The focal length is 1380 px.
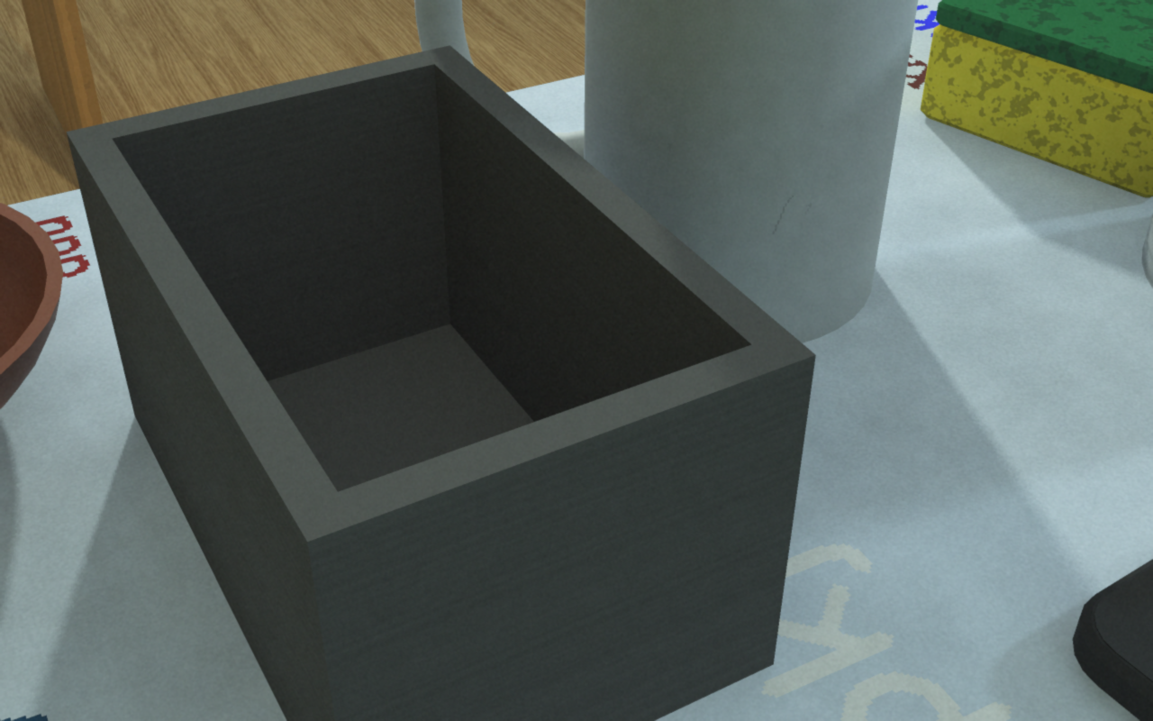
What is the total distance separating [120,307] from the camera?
24.3 centimetres

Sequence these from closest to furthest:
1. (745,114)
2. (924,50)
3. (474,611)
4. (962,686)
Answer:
(474,611), (962,686), (745,114), (924,50)

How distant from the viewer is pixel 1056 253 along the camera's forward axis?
0.32 meters

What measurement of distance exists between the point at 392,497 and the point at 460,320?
4.99 inches

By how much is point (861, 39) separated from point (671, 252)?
0.248 feet

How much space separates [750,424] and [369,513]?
0.181 feet

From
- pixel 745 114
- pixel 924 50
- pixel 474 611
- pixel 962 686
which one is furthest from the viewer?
pixel 924 50

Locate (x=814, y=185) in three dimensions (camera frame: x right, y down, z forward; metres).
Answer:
(0.047, -0.034, 0.270)

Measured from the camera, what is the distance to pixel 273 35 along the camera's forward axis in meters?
2.66

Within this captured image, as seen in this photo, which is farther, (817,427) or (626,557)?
(817,427)

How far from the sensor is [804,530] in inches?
9.79

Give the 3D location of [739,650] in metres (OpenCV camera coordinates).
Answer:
(0.025, 0.045, 0.216)

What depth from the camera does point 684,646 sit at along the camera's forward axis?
20.8 cm

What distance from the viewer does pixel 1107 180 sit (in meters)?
0.35

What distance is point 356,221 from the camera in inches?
10.54

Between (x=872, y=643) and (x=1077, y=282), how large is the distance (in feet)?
0.41

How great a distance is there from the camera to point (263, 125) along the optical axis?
0.25 m

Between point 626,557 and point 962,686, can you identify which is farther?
point 962,686

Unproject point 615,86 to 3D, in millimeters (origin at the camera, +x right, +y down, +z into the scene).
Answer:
(8, -54, 271)

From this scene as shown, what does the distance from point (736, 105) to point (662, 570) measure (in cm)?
10.1

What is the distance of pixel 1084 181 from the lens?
0.35 metres
